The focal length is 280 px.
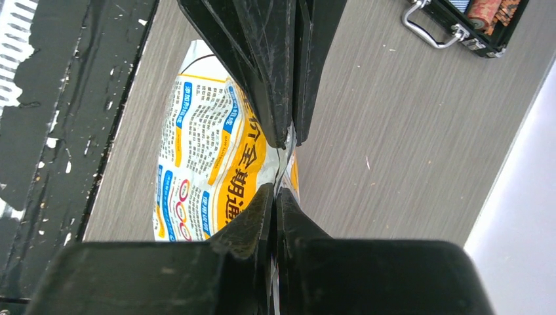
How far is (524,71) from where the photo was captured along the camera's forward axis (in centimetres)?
55.9

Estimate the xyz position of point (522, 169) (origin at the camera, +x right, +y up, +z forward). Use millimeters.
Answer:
(509, -24, 589)

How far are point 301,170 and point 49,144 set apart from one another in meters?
0.33

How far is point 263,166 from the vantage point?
16.1 centimetres

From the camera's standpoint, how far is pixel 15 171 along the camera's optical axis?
0.32 m

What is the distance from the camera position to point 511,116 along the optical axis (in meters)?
0.58

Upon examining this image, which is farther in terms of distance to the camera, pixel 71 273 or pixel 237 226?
pixel 237 226

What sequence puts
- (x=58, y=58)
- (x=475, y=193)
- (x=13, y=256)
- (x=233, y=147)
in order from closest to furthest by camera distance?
(x=233, y=147) < (x=58, y=58) < (x=13, y=256) < (x=475, y=193)

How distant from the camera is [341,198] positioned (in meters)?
0.48

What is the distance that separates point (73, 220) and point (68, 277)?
0.41m

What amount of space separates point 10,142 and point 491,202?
2.713ft

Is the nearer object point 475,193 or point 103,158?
point 103,158

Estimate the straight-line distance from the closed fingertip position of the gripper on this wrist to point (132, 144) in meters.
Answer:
0.28

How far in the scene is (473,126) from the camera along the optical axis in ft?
1.79

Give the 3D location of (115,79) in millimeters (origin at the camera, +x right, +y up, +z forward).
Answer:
(-197, 94, 338)

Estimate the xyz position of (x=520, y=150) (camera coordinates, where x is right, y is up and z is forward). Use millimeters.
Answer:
(514, 16, 597)

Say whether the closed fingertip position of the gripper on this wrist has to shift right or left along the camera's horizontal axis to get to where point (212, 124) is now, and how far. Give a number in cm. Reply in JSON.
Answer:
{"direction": "left", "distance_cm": 4.2}

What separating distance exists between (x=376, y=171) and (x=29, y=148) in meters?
0.49

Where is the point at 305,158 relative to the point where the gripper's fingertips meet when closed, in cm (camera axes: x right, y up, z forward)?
(4.3, 1.7, 29.5)

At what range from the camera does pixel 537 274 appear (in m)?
0.52

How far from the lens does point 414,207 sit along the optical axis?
1.780 ft

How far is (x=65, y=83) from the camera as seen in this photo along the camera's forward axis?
0.32 meters

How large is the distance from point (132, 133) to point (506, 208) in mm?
719

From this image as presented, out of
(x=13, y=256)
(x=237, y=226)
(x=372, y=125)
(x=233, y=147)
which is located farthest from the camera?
(x=372, y=125)

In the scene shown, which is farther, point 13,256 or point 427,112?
point 427,112

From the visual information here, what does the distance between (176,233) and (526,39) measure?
2.313ft

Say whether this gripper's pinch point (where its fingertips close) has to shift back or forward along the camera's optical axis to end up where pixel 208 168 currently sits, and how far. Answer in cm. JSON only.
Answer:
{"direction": "forward", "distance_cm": 4.2}
